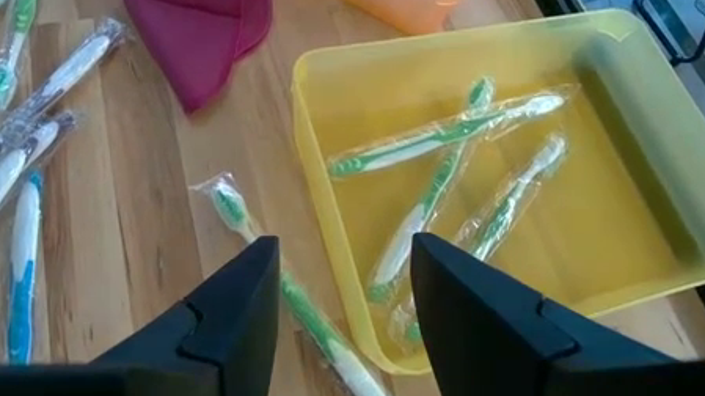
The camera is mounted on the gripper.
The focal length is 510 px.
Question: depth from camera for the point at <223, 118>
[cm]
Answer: 33.9 centimetres.

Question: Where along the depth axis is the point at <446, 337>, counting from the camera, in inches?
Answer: 3.5 inches.

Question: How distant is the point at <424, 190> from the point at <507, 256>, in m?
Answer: 0.068 metres.

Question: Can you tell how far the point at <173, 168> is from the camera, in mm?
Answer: 318 millimetres.

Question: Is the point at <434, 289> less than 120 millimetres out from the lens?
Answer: Yes.

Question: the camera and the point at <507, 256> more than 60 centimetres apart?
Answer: No.

